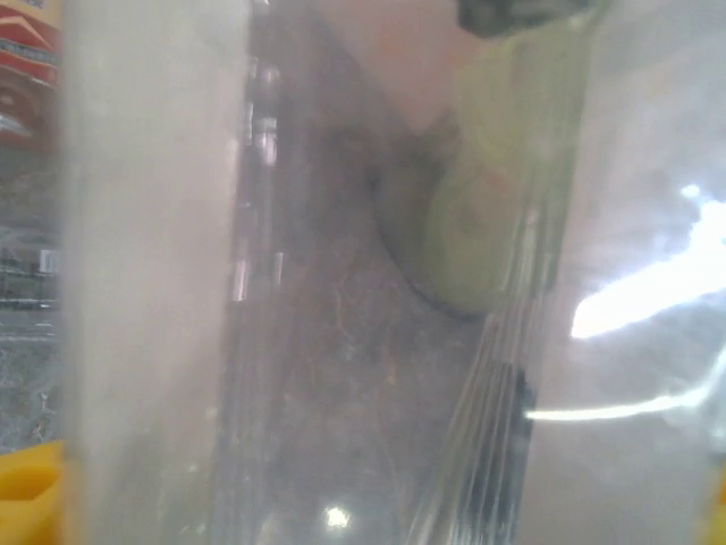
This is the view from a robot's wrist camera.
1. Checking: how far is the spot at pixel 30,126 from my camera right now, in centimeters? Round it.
It's roughly 26 centimeters from the lens.
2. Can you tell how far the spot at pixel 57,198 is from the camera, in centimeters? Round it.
Roughly 26 centimeters from the viewpoint.
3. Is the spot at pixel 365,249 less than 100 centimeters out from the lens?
Yes
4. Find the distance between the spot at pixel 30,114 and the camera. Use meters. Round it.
That's 0.24 meters.
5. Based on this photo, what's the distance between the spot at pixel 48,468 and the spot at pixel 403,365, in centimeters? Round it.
My estimate is 35 centimeters.
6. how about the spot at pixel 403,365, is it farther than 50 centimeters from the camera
No
